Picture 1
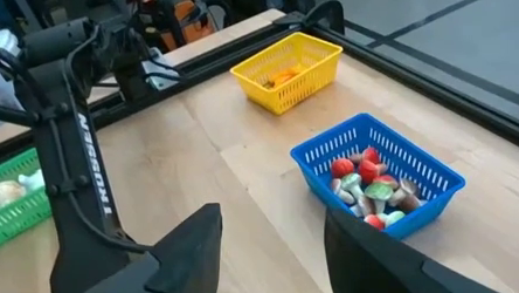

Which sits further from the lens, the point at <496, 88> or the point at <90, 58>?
the point at <496, 88>
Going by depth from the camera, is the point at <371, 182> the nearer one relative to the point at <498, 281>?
no
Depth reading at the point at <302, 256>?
40.8 cm
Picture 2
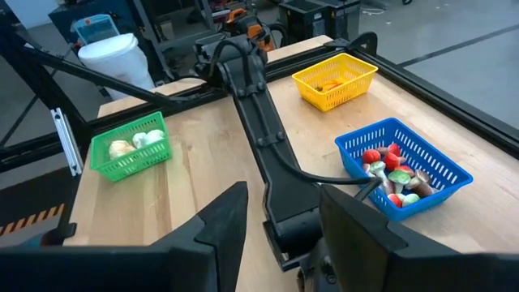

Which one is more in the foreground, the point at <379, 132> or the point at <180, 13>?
the point at <379, 132>
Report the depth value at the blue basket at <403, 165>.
40.3 cm
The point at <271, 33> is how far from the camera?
219.4 cm
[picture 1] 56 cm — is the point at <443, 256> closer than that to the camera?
yes
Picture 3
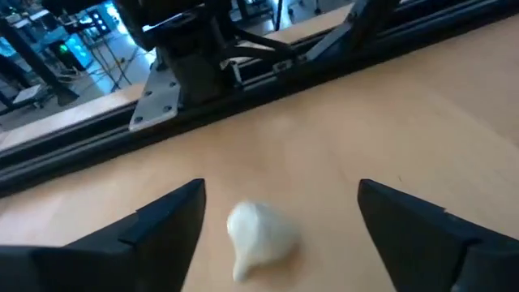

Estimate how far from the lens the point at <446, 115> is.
16.2 cm
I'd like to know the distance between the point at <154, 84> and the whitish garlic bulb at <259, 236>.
21.4 cm
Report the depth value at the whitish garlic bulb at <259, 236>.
12.3 cm
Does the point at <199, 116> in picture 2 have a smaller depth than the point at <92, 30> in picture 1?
no
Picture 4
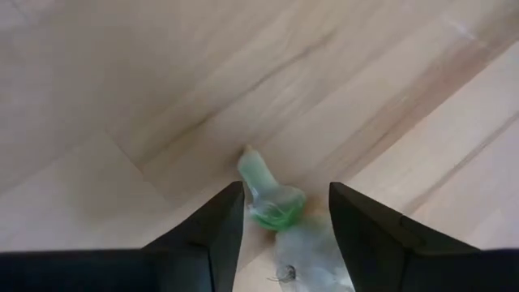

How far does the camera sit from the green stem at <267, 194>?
12.4 cm
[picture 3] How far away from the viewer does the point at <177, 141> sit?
22.9 cm
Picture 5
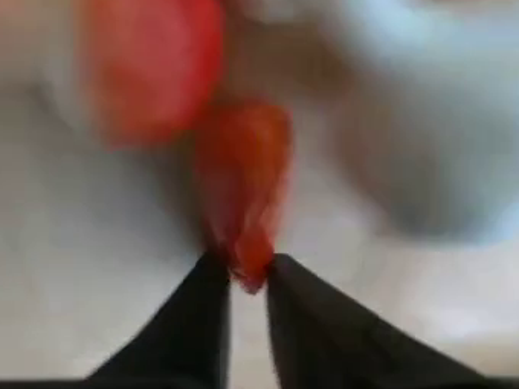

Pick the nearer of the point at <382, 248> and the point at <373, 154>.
the point at <373, 154>
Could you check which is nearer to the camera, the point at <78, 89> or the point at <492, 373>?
the point at <78, 89>
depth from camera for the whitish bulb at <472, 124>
8.1 cm
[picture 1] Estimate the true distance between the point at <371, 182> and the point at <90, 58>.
33.0 cm
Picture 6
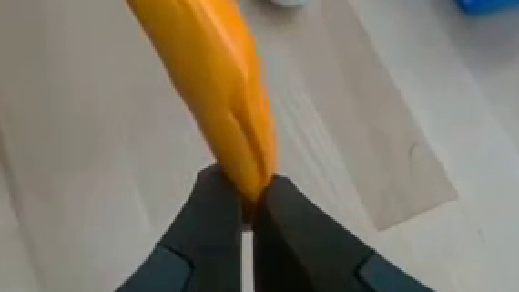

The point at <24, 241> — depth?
22.3 cm
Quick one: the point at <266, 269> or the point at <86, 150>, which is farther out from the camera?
the point at <86, 150>
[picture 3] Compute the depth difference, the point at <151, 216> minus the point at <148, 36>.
-13.8 cm
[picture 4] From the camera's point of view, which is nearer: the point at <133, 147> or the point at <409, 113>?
the point at <133, 147>
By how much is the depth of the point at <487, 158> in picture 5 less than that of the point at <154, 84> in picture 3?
18.6 cm
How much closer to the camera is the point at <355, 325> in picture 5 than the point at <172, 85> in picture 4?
3.7 cm
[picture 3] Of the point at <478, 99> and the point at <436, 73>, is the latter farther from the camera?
yes
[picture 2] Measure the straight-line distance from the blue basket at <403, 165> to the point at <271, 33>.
204.5 cm
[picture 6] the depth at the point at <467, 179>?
29.5 cm
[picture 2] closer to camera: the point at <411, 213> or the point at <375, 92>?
the point at <411, 213>
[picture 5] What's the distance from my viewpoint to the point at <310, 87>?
8.2 cm
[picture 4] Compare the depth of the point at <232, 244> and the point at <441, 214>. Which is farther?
the point at <441, 214>
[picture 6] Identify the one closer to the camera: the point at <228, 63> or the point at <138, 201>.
the point at <228, 63>
